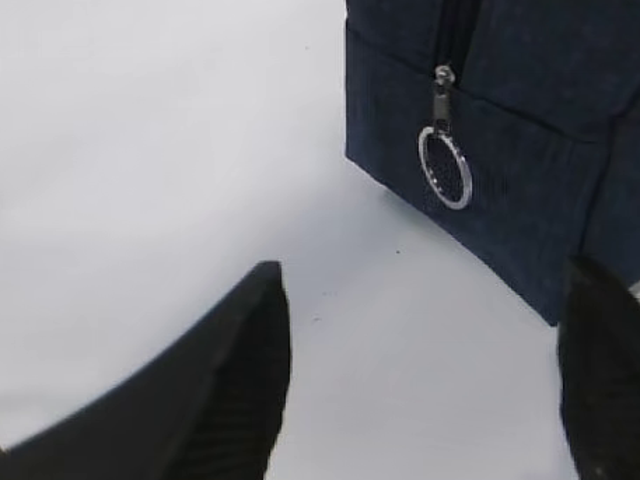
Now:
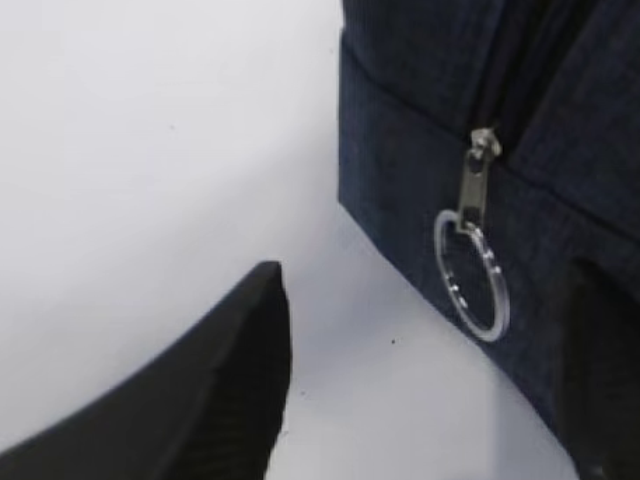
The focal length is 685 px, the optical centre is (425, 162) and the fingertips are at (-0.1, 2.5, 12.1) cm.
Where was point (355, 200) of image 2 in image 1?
[359, 145]
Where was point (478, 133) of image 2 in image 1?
[439, 68]
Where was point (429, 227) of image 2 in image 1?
[415, 143]
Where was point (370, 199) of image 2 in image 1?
[372, 137]
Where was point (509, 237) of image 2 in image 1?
[467, 136]
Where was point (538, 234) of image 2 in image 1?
[484, 131]
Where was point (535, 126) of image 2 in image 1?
[470, 56]
